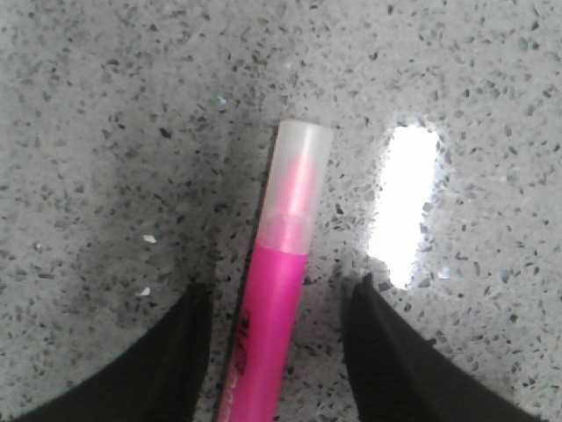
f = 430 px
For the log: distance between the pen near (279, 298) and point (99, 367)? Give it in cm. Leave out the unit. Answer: 6.2
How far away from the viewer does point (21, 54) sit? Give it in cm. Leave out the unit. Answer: 13.2
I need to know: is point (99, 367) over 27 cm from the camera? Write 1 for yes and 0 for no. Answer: 0
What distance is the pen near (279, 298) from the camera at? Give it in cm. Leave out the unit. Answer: 11.7
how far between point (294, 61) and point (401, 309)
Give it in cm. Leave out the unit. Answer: 8.0
